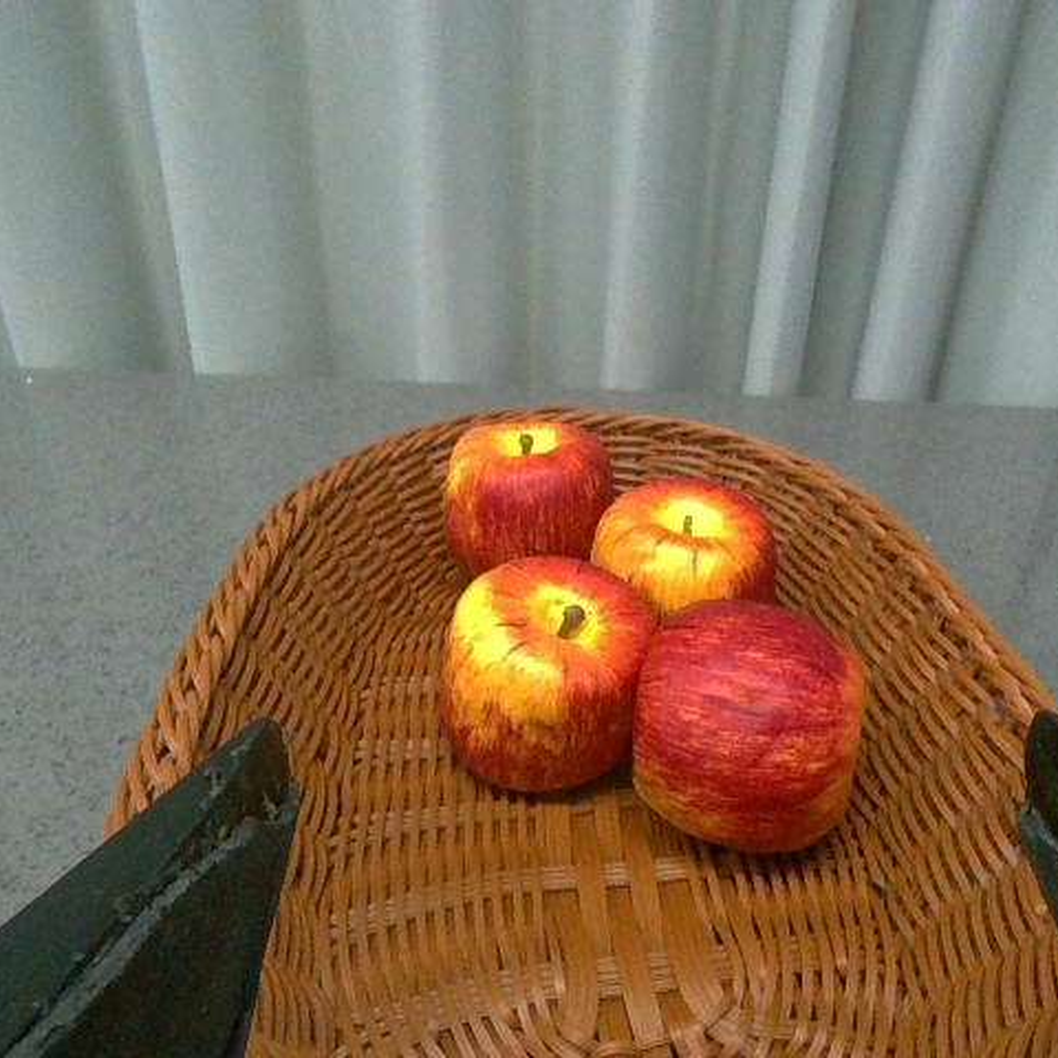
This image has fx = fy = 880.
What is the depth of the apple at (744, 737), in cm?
23.9
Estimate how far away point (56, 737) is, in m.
0.31
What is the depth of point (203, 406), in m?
0.59
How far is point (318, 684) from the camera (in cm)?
29.8
